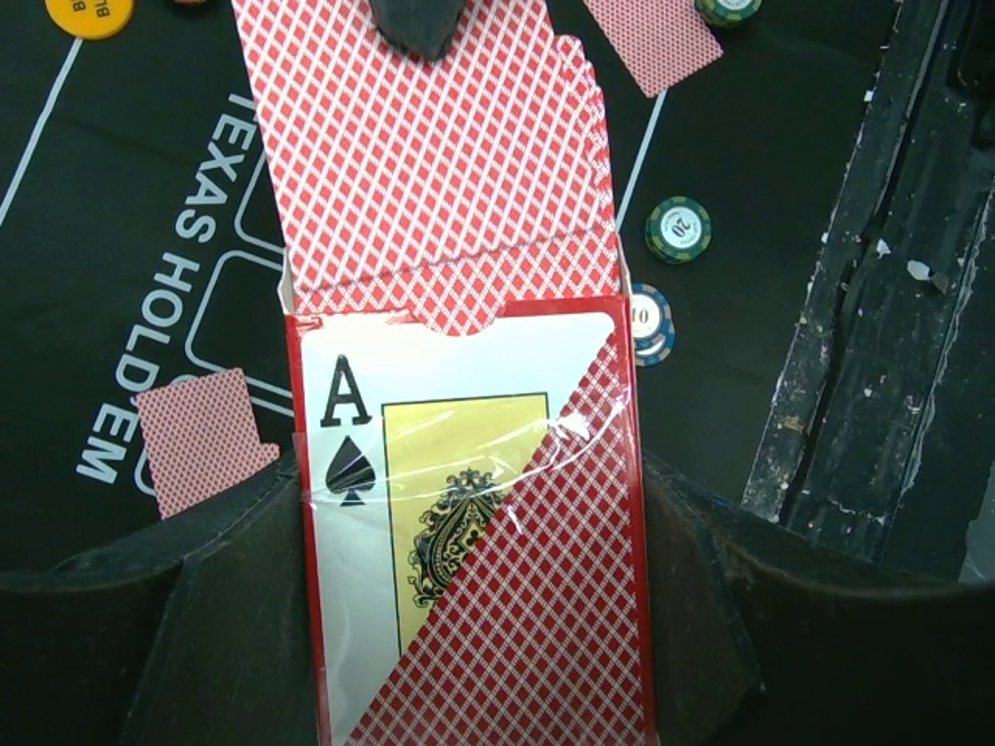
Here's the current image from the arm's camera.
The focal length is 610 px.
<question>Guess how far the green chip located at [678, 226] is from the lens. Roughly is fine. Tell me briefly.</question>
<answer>Roughly 38 centimetres.</answer>
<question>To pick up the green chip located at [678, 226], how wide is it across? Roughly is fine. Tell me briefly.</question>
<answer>Something like 4 centimetres.</answer>
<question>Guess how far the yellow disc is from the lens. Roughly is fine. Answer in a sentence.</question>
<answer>It's 36 centimetres away.</answer>
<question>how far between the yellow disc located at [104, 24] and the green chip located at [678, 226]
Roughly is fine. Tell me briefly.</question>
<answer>Estimated: 37 centimetres.</answer>
